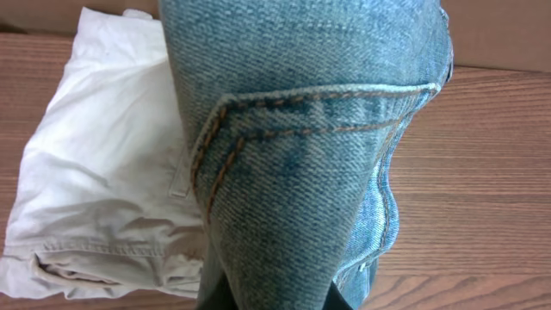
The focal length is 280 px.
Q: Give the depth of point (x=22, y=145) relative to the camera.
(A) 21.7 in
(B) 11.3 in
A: B
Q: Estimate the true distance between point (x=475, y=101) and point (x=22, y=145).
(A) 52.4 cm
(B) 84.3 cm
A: A
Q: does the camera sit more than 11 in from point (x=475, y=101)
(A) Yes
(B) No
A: A
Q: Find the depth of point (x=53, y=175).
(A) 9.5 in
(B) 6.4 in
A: A
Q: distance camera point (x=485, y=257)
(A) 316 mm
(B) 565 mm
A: A
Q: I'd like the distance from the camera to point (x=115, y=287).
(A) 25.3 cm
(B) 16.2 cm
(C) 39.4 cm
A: A
